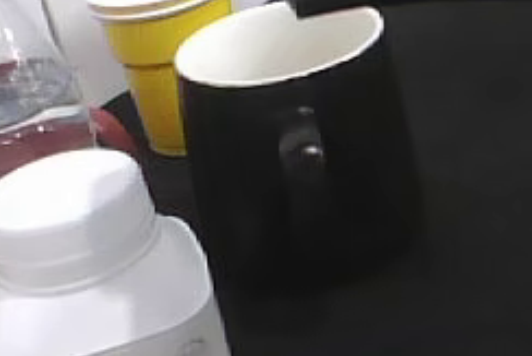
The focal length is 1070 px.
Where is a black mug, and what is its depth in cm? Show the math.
Location: (301, 162)
Endpoints: (189, 162), (407, 126)
Size in the image = sqrt((407 - 189)^2 + (162 - 126)^2) = 221 px
Physical size ≈ 8.0 cm
Distance from the camera = focal length * physical size / size in the image = 1070 * 8.0 / 221 = 38.7 cm
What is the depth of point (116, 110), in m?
0.582
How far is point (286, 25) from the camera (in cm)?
42.0
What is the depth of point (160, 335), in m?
0.233
